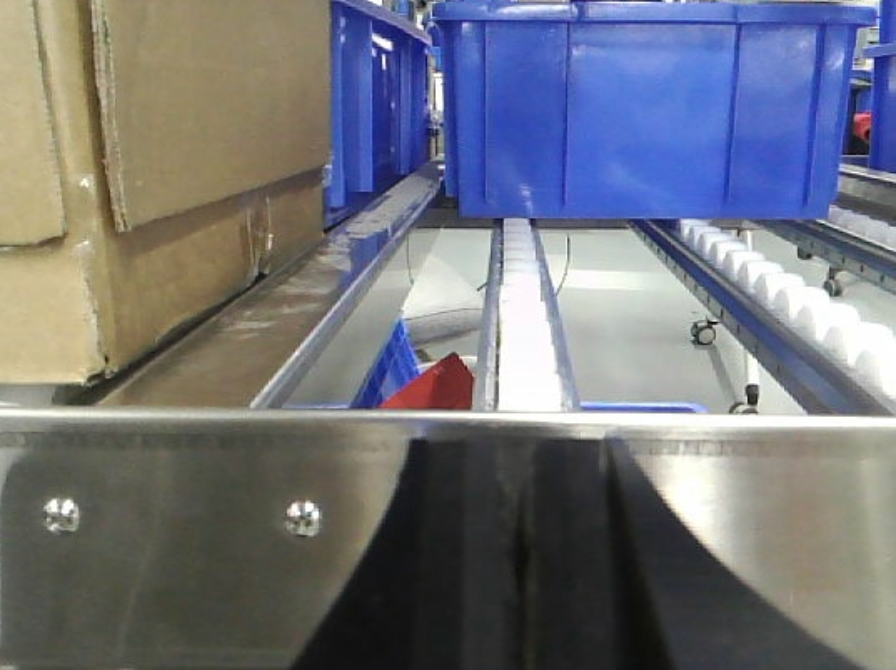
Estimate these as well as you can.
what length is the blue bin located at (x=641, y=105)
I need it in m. That's around 0.321 meters.
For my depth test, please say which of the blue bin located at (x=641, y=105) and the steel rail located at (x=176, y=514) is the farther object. That would be the blue bin.
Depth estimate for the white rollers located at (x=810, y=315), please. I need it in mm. The depth is 423 millimeters.
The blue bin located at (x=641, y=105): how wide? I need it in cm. I'd put it at 17.1 centimeters.
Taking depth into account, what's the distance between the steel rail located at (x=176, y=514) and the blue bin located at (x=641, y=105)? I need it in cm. Approximately 53.4 centimeters.
